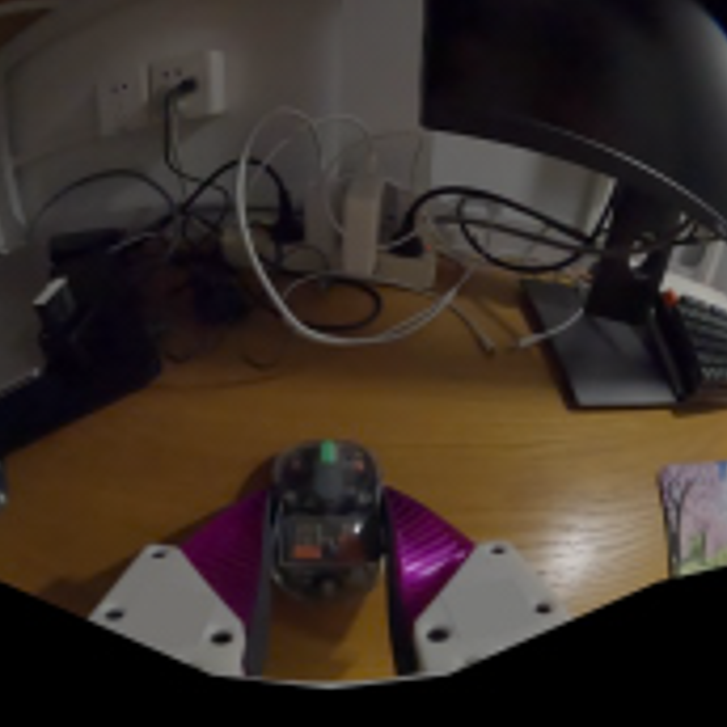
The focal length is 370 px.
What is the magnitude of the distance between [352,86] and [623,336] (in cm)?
41.3

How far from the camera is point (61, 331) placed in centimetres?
20.0

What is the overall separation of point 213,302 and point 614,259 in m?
0.406

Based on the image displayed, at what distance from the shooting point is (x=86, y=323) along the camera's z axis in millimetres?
214

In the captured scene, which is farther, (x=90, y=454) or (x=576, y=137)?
(x=90, y=454)

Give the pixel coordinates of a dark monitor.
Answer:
(619, 95)

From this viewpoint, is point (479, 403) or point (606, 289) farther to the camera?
point (606, 289)

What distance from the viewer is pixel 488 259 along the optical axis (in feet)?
1.236

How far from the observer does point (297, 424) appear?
245 mm

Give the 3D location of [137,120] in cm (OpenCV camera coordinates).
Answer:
(-27.1, -30.1, 31.5)

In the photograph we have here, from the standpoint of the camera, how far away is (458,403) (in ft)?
0.885

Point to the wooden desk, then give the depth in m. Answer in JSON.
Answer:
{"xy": [196, 454], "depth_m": 0.218}

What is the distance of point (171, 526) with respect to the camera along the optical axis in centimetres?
17.9

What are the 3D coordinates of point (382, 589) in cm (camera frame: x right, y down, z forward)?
(1.3, 11.9, 16.9)

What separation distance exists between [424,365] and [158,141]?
1.427 feet

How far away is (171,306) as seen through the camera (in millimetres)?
331

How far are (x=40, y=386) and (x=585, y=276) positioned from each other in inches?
24.32

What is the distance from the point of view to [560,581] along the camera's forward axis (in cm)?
16.9
